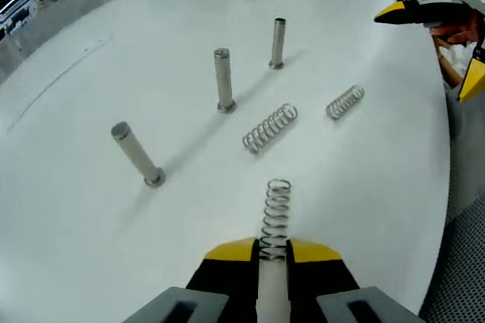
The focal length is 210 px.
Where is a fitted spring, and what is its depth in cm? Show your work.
Position in the image: (272, 237)
Edges: (263, 218), (287, 220)
Size in the image = sqrt((287 - 263)**2 + (220 - 218)**2) = 24 px
True size ~ 1.6 cm
Distance = focal length * true size / size in the image = 210 * 1.6 / 24 = 14.0 cm
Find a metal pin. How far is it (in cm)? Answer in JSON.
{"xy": [123, 134], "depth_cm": 9.6}
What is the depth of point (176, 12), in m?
0.367
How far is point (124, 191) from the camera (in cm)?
13.8
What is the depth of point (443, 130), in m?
0.202
